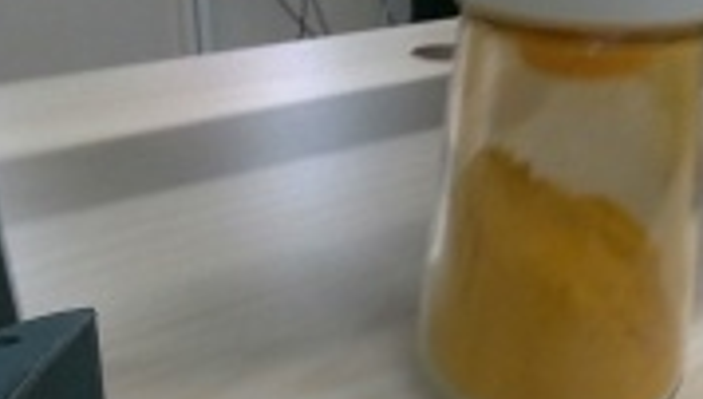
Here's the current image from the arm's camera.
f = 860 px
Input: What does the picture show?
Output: A clear jar of yellow-orange powder stands on a pale wood-look surface, with a dark object at the lower left corner.
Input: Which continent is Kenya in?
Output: Kenya is in Africa.
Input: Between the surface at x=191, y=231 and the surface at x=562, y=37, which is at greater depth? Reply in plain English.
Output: The more distant is the surface at x=191, y=231.
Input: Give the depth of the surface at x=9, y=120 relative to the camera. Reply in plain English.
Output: 51.8 cm, roughly.
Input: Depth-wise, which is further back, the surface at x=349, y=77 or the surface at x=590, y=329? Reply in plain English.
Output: The surface at x=349, y=77 is farther.
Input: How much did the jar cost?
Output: Can't tell from the photo.
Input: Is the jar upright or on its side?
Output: The jar is standing upright.
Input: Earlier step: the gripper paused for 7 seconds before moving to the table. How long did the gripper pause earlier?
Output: It paused for 7 seconds.
